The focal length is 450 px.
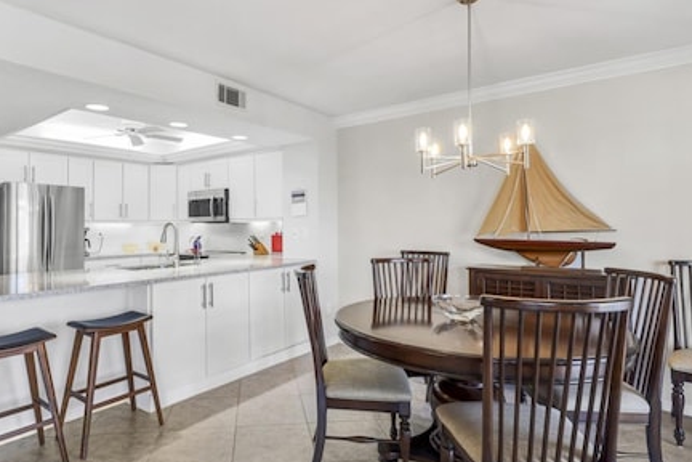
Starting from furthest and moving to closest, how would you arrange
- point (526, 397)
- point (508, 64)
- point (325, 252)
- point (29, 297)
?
point (325, 252) > point (508, 64) > point (526, 397) > point (29, 297)

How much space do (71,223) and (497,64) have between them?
14.8ft

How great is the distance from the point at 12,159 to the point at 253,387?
365 cm

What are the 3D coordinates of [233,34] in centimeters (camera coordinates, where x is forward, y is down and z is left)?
(263, -120, 70)

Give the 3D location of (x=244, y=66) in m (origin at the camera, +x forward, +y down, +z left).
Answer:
(3.18, -1.21, 0.76)

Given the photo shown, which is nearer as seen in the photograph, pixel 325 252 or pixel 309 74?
pixel 309 74

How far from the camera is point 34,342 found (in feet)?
7.11

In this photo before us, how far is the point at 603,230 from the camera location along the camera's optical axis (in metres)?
3.51

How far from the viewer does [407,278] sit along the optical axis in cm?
362

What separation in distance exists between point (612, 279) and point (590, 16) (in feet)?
5.10

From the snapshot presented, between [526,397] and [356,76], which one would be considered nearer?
[526,397]

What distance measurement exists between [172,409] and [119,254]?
324 centimetres

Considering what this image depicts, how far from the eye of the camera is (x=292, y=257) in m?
4.75

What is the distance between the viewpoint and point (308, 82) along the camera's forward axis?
3623mm

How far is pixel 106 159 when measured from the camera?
17.5 feet

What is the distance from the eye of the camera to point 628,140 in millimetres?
3459

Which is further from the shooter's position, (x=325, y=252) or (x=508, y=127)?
(x=325, y=252)

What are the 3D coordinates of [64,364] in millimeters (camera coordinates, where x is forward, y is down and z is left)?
(2756, 862, 1823)

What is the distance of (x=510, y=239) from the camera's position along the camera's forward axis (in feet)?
12.1

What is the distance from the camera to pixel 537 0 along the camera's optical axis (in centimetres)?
246

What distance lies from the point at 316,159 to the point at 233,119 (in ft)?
3.96

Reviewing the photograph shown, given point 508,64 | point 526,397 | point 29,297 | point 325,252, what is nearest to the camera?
point 29,297

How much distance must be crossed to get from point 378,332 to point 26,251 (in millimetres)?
3992
